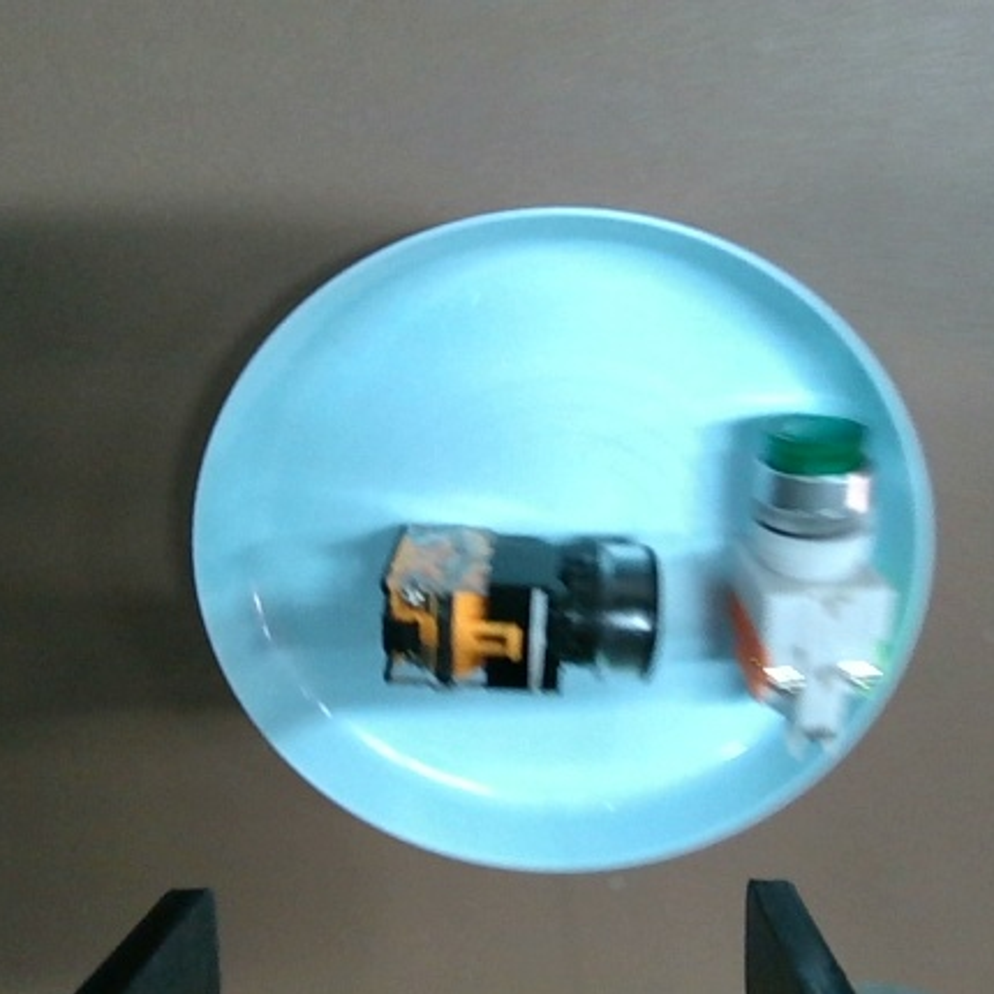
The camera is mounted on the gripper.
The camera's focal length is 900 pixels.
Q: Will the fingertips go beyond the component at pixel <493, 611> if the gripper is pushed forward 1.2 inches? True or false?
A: false
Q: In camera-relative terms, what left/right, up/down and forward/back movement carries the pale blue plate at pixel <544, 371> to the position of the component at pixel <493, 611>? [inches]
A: left by 0.5 inches / down by 2.3 inches / back by 0.2 inches
